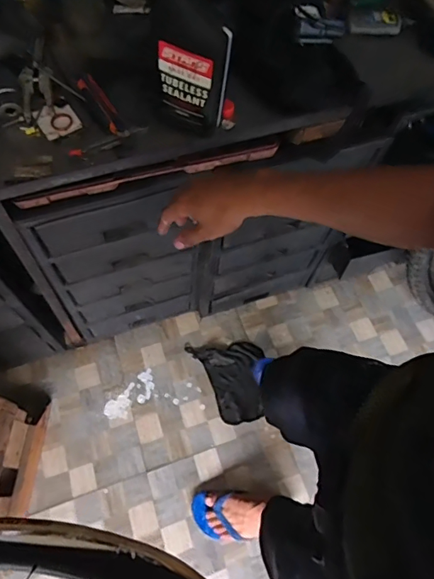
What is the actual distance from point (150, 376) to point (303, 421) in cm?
78.2

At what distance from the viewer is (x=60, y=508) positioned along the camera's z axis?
4.215 feet

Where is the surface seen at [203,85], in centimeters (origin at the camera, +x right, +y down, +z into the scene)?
(-1.9, -29.1, 61.1)

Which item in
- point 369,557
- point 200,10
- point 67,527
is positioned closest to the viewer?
point 369,557

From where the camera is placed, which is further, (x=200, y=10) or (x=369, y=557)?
(x=200, y=10)

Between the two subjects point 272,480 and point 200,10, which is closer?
point 200,10

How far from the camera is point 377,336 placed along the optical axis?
5.009 ft

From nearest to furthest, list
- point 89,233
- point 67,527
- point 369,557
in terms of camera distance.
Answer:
point 369,557 < point 67,527 < point 89,233

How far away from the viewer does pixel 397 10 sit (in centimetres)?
84.4

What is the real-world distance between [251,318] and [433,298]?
1.744 ft

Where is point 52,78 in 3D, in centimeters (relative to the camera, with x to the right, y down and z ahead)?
(-28.1, -36.0, 71.8)

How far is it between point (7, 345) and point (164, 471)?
0.549 metres

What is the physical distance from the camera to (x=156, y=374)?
1.423m

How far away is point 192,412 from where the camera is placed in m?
1.389

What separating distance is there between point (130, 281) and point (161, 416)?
44.6 centimetres

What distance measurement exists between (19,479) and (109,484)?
234mm

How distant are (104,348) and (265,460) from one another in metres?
0.567

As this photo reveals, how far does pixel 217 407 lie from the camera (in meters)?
1.402

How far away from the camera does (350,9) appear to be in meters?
0.806

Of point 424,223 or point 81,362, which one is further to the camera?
point 81,362

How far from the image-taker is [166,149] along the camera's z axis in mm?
688

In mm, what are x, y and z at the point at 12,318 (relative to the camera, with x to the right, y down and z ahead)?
(-497, 64, 1105)

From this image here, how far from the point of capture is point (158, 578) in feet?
1.906
